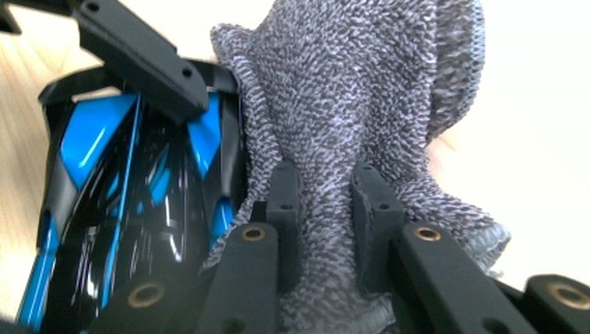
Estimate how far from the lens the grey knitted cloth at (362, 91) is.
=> approximately 0.085 m
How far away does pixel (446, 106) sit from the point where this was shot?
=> approximately 0.090 m
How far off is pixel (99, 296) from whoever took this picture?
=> approximately 0.076 m
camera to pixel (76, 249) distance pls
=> approximately 0.082 m
